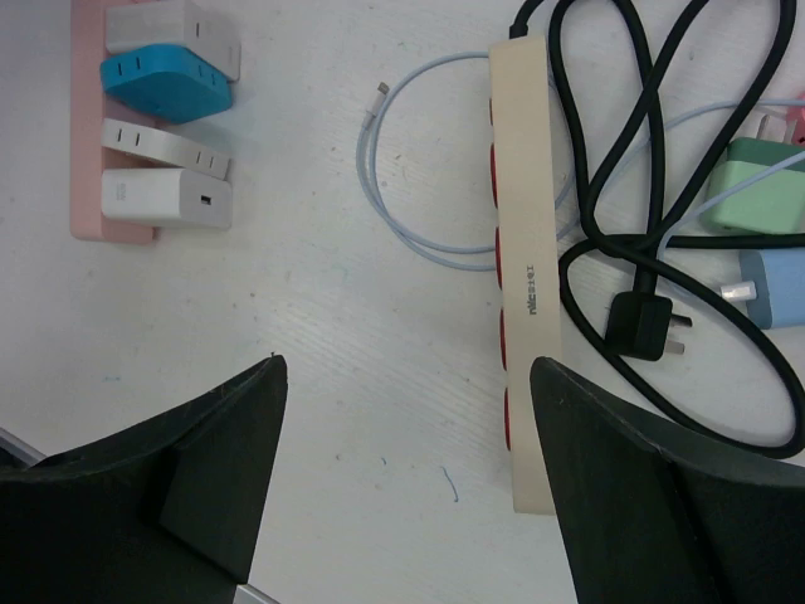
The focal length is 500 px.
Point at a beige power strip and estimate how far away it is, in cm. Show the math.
Position in the image: (518, 62)
Endpoints: (516, 41), (541, 512)
Apparent span = sqrt((541 - 516)^2 + (512 - 41)^2) = 472 px
True span ≈ 23.7 cm
Depth = focal length * true span / apparent span = 500 * 23.7 / 472 = 25.1 cm
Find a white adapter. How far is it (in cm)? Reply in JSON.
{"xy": [144, 195], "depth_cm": 28.9}
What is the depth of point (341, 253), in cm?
32.0
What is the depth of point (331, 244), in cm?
32.2
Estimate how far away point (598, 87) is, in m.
0.283
